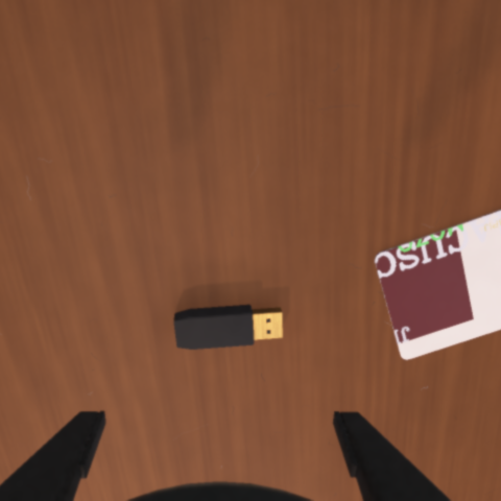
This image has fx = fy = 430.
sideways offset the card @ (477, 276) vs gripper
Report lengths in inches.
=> Right 4.1 inches
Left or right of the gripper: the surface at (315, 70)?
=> Right
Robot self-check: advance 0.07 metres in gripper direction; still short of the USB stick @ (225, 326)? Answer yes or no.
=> No
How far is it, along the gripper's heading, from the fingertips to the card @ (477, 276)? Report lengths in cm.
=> 5.4 centimetres
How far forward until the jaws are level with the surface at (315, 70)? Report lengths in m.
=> 0.053 metres
